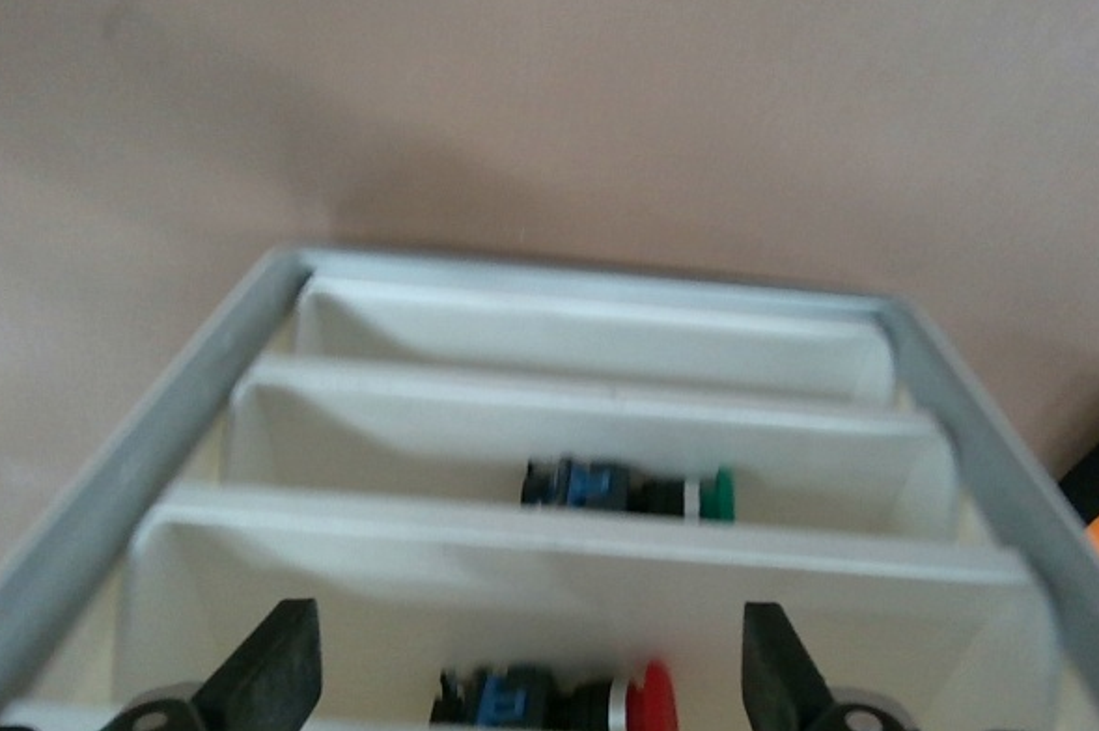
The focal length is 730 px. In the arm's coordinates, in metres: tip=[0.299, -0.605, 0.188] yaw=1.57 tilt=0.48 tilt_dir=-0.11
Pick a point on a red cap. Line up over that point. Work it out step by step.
Red cap: at (655, 703)
Going straight down, the gripper lands at: (531, 643)
Error right in the image ~ 0.032 m
Error up in the image ~ -0.068 m
Image right, in the arm's axes = (cos(yaw), sin(yaw)) = (cos(1.57), sin(1.57)) = (0.001, 1.000)
Image up, in the arm's axes = (-sin(yaw), cos(yaw)) = (-1.000, 0.001)
Move = error right * image right + error up * image up = 0.032 * (0.001, 1.000) + (-0.068) * (-1.000, 0.001) = (0.068, 0.032) m
New position = tip + move = (0.299, -0.605) + (0.068, 0.032) = (0.367, -0.573) m
Length of the move = sqrt(0.068**2 + 0.032**2) = 0.075 m
Lined up before the move (within 0.02 m)? 0.075 >= 0.02, so no
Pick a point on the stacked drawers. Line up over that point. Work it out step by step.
Stacked drawers: at (588, 560)
Going straight down, the gripper lands at: (531, 643)
Error right in the image ~ 0.011 m
Error up in the image ~ -0.012 m (as if seen from straight overhead; perspective puts the point's pixel above the landing spot)
Image right, in the arm's axes = (cos(yaw), sin(yaw)) = (cos(1.57), sin(1.57)) = (0.001, 1.000)
Image up, in the arm's axes = (-sin(yaw), cos(yaw)) = (-1.000, 0.001)
Move = error right * image right + error up * image up = 0.011 * (0.001, 1.000) + (-0.012) * (-1.000, 0.001) = (0.012, 0.011) m
New position = tip + move = (0.299, -0.605) + (0.012, 0.011) = (0.311, -0.594) m
Length of the move = sqrt(0.012**2 + 0.011**2) = 0.016 m
Lined up before the move (within 0.02 m)? 0.016 < 0.02, so yes
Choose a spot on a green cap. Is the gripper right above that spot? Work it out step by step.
Green cap: at (627, 487)
Going straight down, the gripper lands at: (531, 643)
Error right in the image ~ 0.023 m
Error up in the image ~ -0.039 m (as if seen from straight overhead; perspective puts the point's pixel above the landing spot)
Image right, in the arm's axes = (cos(yaw), sin(yaw)) = (cos(1.57), sin(1.57)) = (0.001, 1.000)
Image up, in the arm's axes = (-sin(yaw), cos(yaw)) = (-1.000, 0.001)
Move = error right * image right + error up * image up = 0.023 * (0.001, 1.000) + (-0.039) * (-1.000, 0.001) = (0.039, 0.023) m
New position = tip + move = (0.299, -0.605) + (0.039, 0.023) = (0.338, -0.582) m
Length of the move = sqrt(0.039**2 + 0.023**2) = 0.045 m
Lined up (within 0.02 m)? 0.045 >= 0.02, so no
